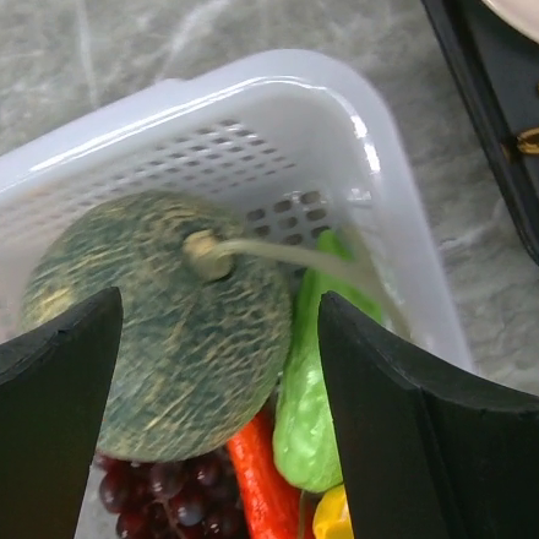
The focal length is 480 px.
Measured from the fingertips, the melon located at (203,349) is 3cm away.
